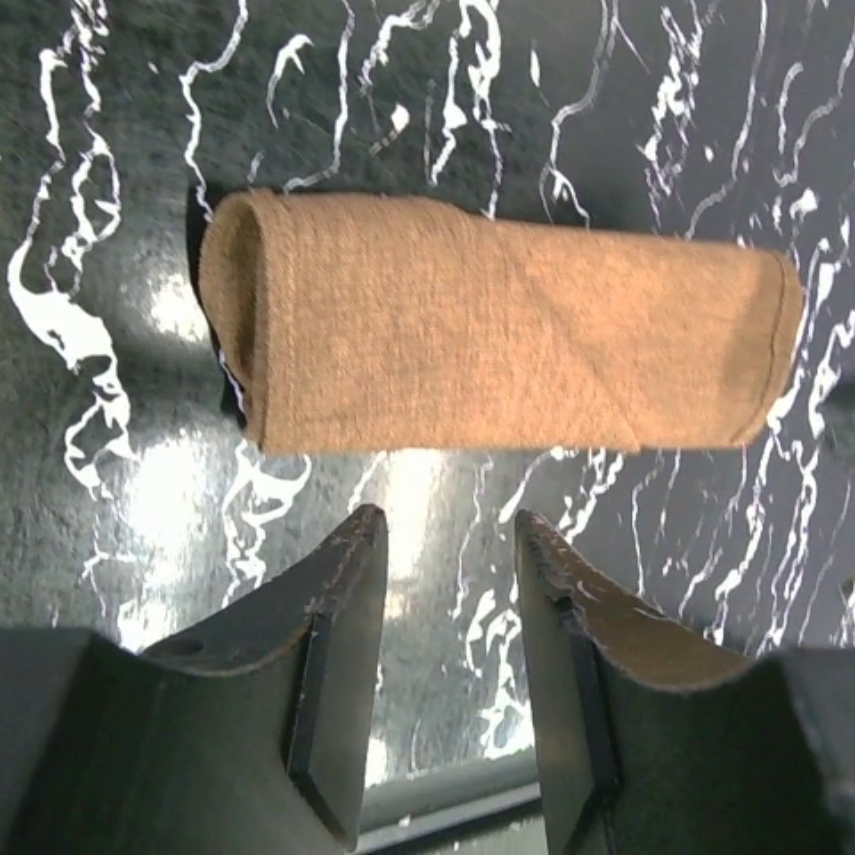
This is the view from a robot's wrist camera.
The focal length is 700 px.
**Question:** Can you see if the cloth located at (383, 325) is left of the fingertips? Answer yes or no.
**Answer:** Yes

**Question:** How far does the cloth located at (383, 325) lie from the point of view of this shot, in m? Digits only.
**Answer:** 0.208

